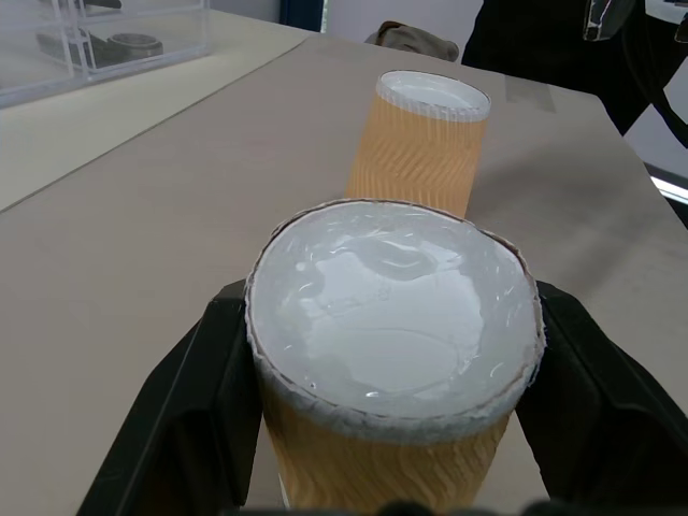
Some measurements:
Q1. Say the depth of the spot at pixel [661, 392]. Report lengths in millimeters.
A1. 61

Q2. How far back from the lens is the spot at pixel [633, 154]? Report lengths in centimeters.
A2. 42.8

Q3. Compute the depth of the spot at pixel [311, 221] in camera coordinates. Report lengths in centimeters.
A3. 8.3

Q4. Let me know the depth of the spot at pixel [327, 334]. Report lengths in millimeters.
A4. 69

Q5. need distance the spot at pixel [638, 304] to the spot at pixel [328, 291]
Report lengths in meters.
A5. 0.223

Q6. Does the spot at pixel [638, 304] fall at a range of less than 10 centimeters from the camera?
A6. nope

